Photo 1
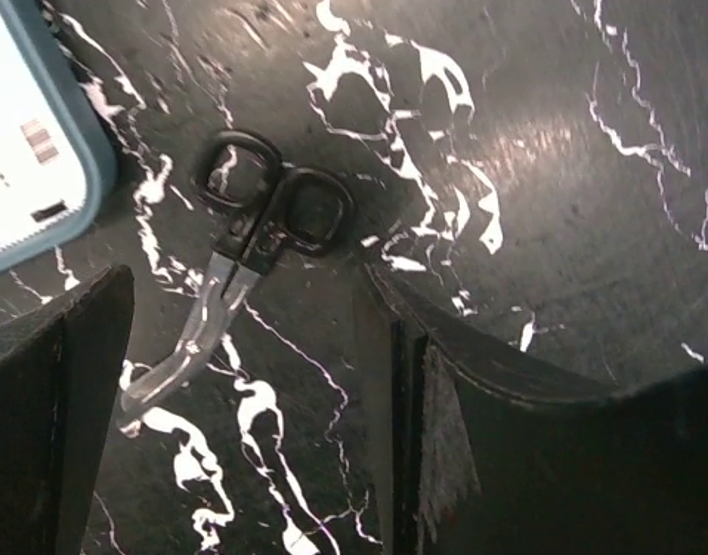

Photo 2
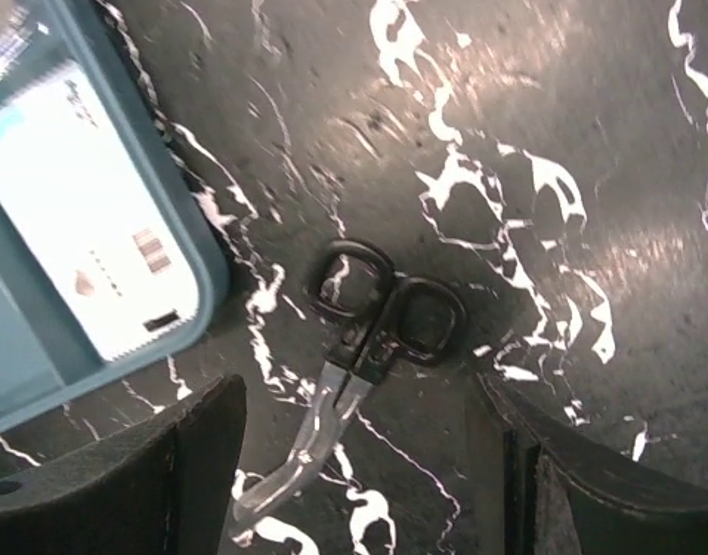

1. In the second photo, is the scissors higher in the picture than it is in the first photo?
no
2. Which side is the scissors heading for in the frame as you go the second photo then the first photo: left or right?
left
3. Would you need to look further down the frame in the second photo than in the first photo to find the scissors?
yes
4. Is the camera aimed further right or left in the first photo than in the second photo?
right
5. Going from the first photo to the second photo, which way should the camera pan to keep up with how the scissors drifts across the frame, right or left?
right
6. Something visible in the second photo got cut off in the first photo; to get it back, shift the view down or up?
up
